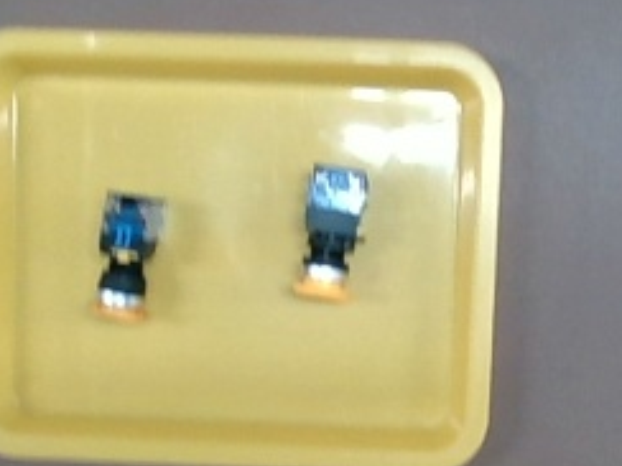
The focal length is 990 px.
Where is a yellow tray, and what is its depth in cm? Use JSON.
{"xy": [238, 375], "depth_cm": 64.2}
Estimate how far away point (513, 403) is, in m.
0.638
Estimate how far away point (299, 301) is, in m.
0.636
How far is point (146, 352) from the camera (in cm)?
64.1
